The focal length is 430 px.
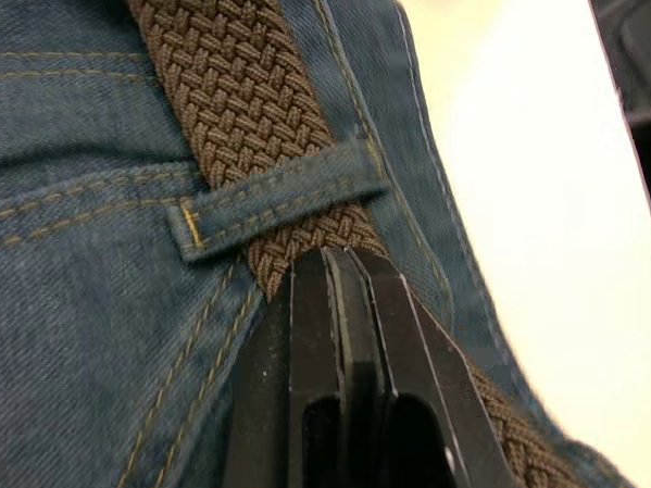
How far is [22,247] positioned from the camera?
0.073 meters

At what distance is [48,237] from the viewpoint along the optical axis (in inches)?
2.97

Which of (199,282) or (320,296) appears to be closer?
(320,296)

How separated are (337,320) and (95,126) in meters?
0.067

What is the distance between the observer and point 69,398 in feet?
0.228

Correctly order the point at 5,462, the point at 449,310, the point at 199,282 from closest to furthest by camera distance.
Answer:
1. the point at 5,462
2. the point at 199,282
3. the point at 449,310

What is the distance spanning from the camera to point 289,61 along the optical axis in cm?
9.6

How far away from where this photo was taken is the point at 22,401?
0.218 ft

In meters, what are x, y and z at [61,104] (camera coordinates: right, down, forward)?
(-0.055, -0.029, 0.087)

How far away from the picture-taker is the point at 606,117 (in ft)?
0.631

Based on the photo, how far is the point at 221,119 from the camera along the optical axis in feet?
0.302

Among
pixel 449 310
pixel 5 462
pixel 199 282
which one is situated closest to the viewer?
pixel 5 462

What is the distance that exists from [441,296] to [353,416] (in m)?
0.058

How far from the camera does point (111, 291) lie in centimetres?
7.9

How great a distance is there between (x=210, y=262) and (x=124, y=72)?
5.0 centimetres

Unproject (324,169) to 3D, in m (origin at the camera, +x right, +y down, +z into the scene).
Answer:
(0.000, -0.017, 0.095)

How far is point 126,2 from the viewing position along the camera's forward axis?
97 mm

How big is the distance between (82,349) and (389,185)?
78 millimetres

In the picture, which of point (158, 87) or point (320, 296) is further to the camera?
point (158, 87)

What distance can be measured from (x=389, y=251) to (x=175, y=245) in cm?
5.0

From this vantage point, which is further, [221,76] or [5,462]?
[221,76]

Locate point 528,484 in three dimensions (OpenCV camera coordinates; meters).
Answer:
(0.030, 0.036, 0.063)
